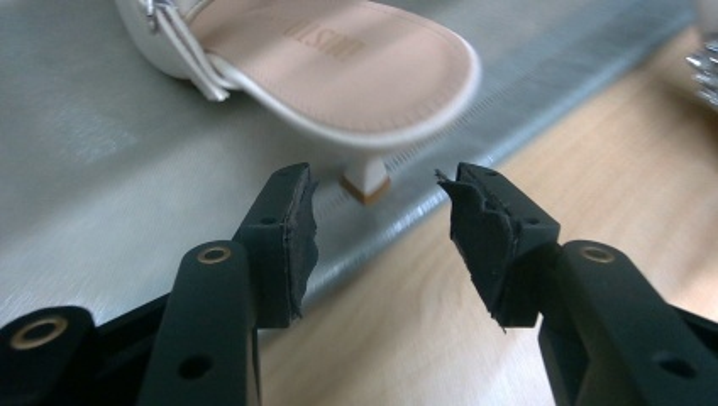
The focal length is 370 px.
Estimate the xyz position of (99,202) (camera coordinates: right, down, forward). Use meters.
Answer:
(-0.108, 0.000, 0.152)

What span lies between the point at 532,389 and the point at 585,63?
157 millimetres

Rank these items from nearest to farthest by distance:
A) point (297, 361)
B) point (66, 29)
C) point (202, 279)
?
point (202, 279), point (297, 361), point (66, 29)

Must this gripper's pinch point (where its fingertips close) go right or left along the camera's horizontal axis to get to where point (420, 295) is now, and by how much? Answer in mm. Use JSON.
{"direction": "right", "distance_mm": 19}

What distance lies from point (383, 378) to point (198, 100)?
0.145 metres

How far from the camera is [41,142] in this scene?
0.160 meters

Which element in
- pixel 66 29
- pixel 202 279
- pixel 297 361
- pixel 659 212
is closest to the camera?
pixel 202 279

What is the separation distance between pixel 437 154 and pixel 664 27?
151 mm

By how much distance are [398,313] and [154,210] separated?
0.108 meters

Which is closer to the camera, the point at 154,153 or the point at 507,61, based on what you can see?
the point at 154,153

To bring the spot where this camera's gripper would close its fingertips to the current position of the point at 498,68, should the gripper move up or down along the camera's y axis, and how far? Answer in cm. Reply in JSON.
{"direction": "up", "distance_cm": 6.3}

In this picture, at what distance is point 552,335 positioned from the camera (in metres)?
0.074

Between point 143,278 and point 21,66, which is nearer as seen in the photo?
point 143,278

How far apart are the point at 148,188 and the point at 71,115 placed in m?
0.054

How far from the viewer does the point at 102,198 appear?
152mm

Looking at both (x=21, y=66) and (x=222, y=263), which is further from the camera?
(x=21, y=66)

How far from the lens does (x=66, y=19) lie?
0.185 meters

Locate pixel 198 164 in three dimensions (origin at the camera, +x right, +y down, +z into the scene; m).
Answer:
(-0.070, -0.017, 0.159)

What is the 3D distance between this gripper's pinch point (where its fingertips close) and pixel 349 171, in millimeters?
43

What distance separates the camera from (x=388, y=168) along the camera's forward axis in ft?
0.527

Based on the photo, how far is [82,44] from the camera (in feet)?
0.590

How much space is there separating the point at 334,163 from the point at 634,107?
5.91 inches

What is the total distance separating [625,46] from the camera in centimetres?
19.0

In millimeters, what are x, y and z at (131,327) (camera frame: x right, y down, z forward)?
(-42, 23, 67)

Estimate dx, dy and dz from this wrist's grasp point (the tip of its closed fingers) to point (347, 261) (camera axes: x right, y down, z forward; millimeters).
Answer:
(-9, 28, 38)

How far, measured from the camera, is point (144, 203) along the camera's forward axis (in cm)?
15.2

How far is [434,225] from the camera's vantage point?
154 mm
